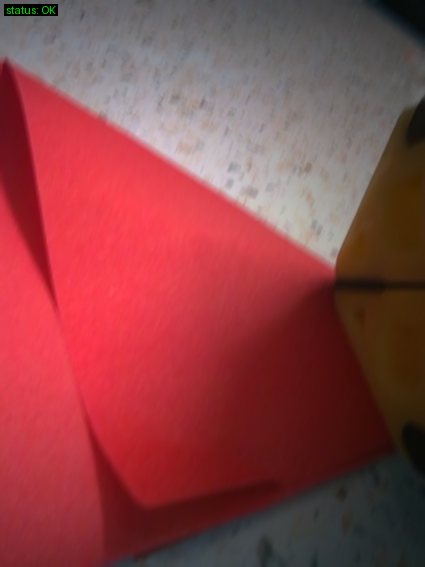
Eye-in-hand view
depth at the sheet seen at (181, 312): 72 millimeters
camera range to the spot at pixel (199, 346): 69 millimeters
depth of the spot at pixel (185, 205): 91 millimeters
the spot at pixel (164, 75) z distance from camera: 137 millimeters
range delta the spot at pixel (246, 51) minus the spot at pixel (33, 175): 92 millimeters
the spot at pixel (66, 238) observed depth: 73 millimeters
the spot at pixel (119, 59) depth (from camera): 134 millimeters
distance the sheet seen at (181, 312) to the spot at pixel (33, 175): 40 millimeters
